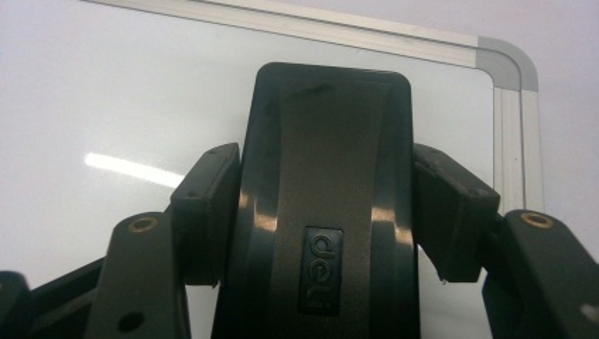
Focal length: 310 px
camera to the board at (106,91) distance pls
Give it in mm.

That's 135 millimeters.

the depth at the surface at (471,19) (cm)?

15.9 centimeters, roughly.

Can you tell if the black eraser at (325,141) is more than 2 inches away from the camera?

Yes

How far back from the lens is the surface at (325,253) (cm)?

I'd estimate 7.4 centimeters.

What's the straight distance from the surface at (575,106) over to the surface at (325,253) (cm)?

Close to 14.6 centimeters.

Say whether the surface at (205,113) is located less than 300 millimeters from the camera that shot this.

Yes

